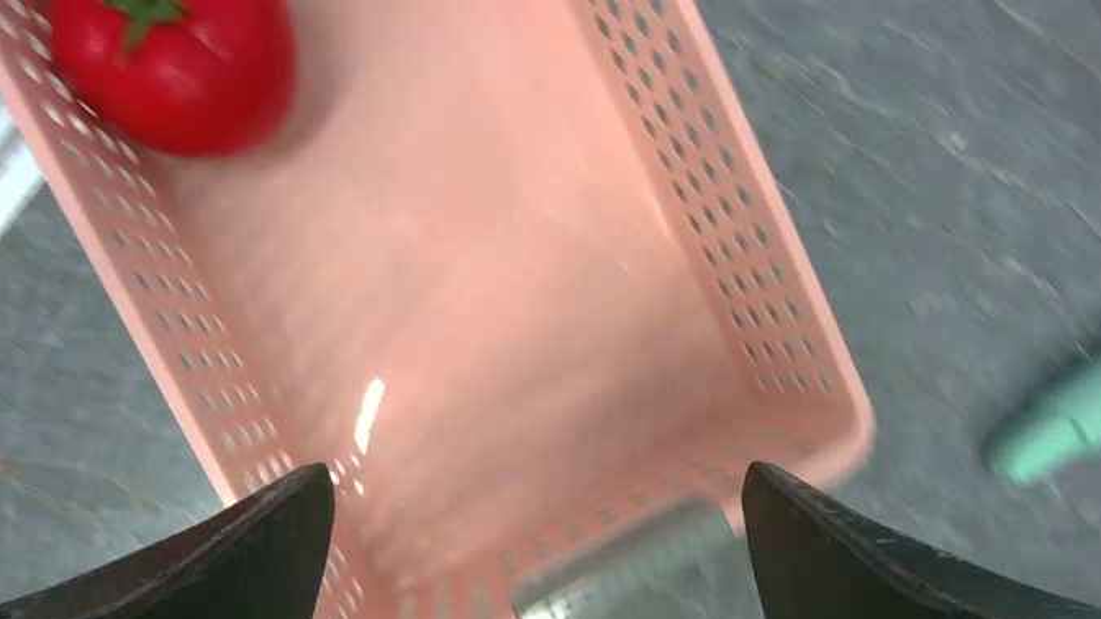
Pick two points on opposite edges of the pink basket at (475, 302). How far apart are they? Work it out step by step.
True size ≈ 20.7 cm
Edge pixels: (152, 372), (721, 66)
Size in the image = √((721 - 152)² + (372 - 66)²) = 646 px
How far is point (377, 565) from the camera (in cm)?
30.8
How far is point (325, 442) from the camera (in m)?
0.303
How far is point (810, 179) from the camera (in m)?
0.328
